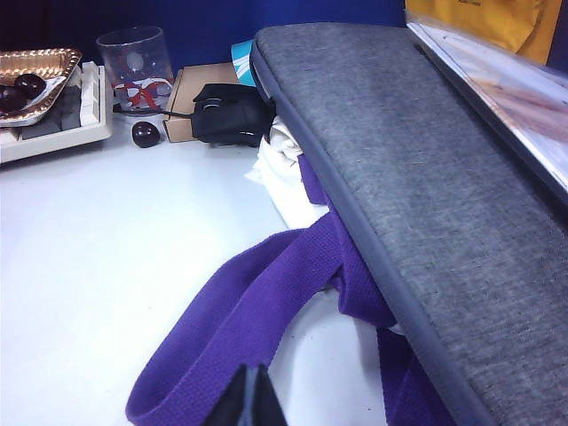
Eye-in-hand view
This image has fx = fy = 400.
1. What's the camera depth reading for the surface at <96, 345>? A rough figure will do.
The surface at <96, 345> sits about 25cm away.
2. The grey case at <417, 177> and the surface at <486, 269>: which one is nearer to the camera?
I'd say the surface at <486, 269>.
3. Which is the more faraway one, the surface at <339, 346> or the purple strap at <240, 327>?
The surface at <339, 346>, by depth.
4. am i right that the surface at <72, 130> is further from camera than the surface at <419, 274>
yes
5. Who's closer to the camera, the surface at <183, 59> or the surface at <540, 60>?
That's the surface at <540, 60>.
